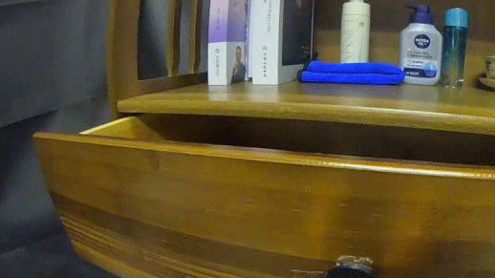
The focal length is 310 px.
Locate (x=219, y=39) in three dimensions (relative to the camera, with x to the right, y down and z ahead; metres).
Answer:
(-0.044, -0.146, 0.391)

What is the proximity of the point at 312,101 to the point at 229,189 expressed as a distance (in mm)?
133

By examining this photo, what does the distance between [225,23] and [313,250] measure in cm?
34.3

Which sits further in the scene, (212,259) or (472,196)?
(212,259)

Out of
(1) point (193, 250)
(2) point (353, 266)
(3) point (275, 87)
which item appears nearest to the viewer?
(2) point (353, 266)

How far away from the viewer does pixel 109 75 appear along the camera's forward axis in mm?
313

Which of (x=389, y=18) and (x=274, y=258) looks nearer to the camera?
(x=274, y=258)

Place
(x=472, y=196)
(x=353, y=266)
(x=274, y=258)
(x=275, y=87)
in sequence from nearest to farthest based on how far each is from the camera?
(x=472, y=196) → (x=353, y=266) → (x=274, y=258) → (x=275, y=87)

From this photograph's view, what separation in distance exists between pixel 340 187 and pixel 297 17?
37.0 centimetres

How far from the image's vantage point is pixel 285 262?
14.4 cm

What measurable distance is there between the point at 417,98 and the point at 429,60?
0.165m

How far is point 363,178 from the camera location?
116 mm

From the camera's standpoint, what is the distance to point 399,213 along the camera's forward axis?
0.113 meters

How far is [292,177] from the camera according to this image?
130mm

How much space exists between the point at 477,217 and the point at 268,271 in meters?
0.107

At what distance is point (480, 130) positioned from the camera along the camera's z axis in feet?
0.586

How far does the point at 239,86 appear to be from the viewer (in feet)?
1.250

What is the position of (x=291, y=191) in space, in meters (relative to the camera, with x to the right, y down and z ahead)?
(0.018, 0.026, 0.132)

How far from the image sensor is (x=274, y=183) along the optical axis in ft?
0.442

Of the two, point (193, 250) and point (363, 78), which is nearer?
point (193, 250)

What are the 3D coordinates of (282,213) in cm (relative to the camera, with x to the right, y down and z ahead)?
(1.5, 3.8, 13.7)

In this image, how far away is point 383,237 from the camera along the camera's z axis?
0.388ft

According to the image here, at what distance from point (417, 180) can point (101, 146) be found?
0.176 m
